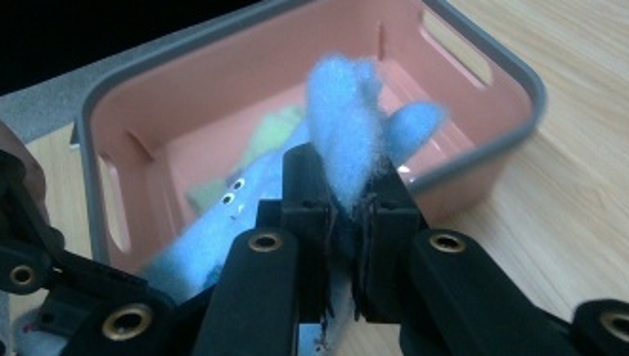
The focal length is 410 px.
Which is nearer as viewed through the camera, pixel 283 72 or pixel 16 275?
pixel 16 275

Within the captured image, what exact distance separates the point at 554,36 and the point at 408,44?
0.137 metres

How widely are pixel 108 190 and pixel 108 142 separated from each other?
4.5 centimetres

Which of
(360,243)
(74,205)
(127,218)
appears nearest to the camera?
(360,243)

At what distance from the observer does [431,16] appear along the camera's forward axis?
0.348m

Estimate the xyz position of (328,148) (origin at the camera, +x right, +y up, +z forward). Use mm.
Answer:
(3, 7, 93)

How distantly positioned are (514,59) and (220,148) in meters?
0.230

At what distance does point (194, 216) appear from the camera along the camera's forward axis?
1.047 feet

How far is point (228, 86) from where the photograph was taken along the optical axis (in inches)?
13.61

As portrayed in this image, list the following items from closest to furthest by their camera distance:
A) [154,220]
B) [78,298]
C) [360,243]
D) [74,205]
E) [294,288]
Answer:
[294,288] → [360,243] → [78,298] → [154,220] → [74,205]

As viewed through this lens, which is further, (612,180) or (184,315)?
(612,180)

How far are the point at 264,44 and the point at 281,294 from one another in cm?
30.1

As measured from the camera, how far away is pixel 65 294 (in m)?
0.100

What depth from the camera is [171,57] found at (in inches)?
12.05

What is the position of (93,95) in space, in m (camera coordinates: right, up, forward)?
(-0.162, 0.060, 0.289)

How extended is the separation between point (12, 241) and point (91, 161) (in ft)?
0.607

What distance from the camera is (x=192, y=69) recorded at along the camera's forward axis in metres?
0.319

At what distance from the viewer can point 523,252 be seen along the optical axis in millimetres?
274

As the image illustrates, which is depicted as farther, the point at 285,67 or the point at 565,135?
the point at 285,67

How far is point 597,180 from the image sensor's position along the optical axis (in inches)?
11.56

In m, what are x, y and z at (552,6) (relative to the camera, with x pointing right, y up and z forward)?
(0.222, 0.161, 0.391)

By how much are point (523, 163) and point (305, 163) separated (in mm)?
268

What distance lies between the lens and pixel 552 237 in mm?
277
